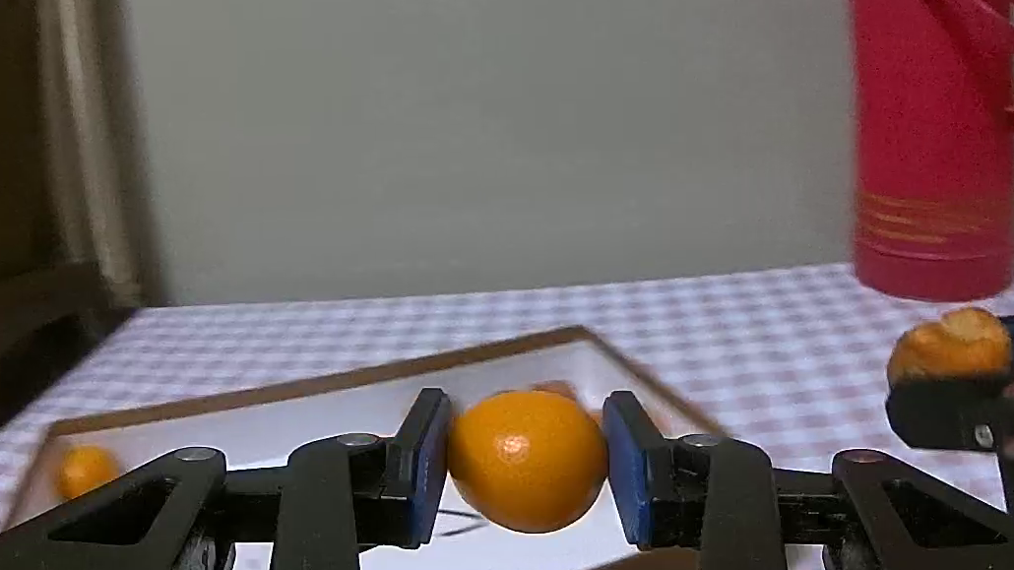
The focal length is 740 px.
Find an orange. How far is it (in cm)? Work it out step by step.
Location: (526, 455)
Opposite edges: (527, 391), (527, 532)
Size in the image = 532 - 391 = 141 px
True size ≈ 2.8 cm
Distance = focal length × true size / size in the image = 740 × 2.8 / 141 = 14.7 cm
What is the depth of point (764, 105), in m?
0.65
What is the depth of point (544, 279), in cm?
70.3
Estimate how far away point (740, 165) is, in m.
0.66
